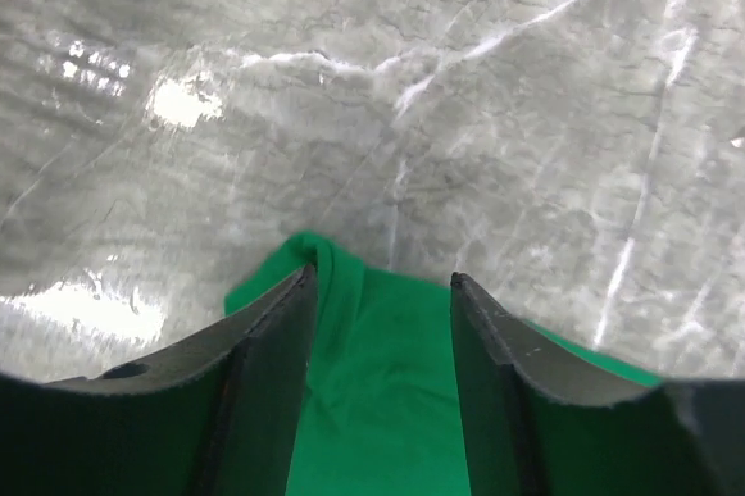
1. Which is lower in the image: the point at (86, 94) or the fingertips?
the fingertips
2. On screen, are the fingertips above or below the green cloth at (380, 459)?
above
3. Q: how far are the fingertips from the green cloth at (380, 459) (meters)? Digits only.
0.116
